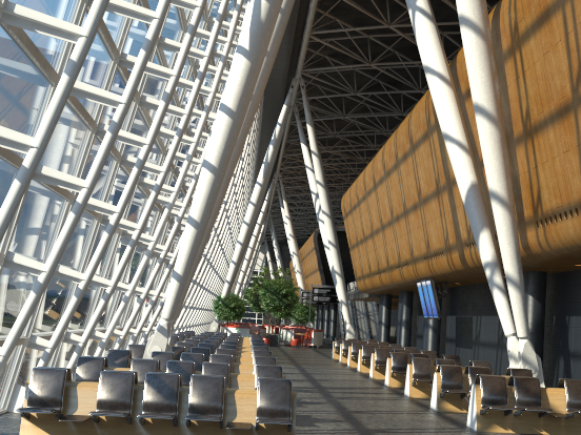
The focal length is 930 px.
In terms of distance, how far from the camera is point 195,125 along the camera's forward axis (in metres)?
27.2

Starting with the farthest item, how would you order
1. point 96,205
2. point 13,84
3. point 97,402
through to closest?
point 96,205
point 97,402
point 13,84

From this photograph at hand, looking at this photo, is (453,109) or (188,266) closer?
(188,266)

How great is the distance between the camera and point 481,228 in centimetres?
2049

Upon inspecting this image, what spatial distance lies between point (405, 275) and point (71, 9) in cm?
2357

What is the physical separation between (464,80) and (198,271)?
16772mm

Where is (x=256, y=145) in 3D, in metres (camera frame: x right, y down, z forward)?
(-1.91, -3.98, 52.47)

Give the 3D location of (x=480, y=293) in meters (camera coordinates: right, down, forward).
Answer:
(6.09, 2.45, 29.63)

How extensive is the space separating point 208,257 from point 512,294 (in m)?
20.9

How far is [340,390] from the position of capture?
69.4ft

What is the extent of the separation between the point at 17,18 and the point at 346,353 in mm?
27544

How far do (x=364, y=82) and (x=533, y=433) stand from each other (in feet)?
163

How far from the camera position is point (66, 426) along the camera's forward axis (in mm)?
10815

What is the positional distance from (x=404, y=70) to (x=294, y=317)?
57.0 feet

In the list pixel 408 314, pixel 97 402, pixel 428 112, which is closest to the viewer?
pixel 97 402

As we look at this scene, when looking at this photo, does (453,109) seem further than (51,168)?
Yes

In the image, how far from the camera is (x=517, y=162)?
18.6 meters

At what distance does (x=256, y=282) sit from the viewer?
52646 millimetres

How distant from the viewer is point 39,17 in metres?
8.78

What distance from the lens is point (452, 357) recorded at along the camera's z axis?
23.4 m

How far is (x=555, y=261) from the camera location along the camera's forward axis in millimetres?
18806

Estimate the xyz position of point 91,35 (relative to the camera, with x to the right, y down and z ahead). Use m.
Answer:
(-1.84, -1.67, 8.74)

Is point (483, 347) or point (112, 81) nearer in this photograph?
point (112, 81)
